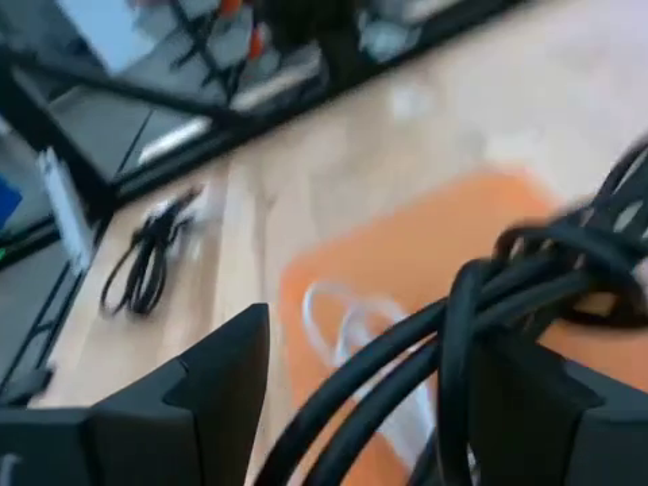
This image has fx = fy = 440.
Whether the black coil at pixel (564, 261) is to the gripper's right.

Yes.

